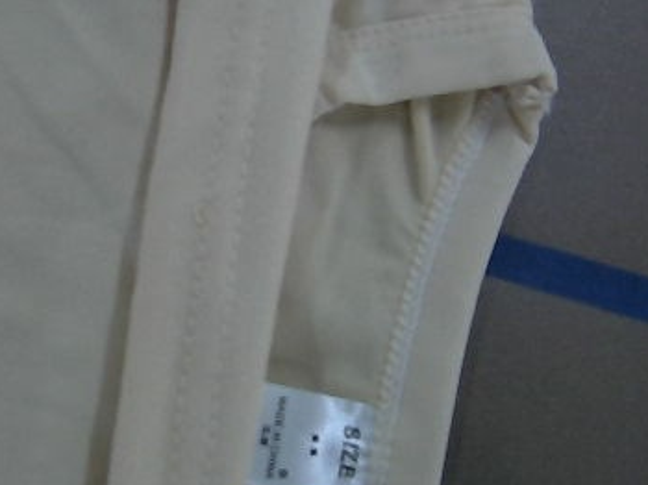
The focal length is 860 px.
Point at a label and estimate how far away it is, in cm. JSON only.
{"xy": [313, 435], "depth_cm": 17.3}
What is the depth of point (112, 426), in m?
0.16
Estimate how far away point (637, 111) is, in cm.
19.3
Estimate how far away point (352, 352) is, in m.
0.18
